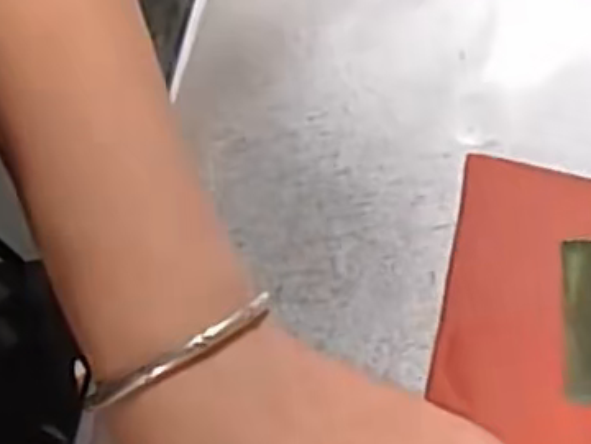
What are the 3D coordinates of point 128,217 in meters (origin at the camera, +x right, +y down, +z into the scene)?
(-0.048, -0.001, 0.288)

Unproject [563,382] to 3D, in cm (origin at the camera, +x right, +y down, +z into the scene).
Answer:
(8.4, 5.0, 30.1)

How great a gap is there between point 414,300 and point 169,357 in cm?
9.3

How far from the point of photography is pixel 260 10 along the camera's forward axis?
1.151 feet

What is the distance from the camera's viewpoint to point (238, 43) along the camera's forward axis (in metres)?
0.35

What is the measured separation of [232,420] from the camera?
25.7cm

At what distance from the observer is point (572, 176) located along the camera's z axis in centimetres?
32.2

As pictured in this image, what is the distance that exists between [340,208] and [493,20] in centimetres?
9.0

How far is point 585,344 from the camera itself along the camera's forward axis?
30.4cm

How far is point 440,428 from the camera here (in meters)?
0.27

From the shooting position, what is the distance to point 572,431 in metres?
0.30

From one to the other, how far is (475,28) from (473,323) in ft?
0.35

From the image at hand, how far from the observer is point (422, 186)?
12.94 inches

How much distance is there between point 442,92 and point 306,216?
6.5cm

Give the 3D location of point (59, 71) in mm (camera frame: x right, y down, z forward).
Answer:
(-69, -45, 291)

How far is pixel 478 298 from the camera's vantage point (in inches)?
12.41

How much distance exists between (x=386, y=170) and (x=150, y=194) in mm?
84
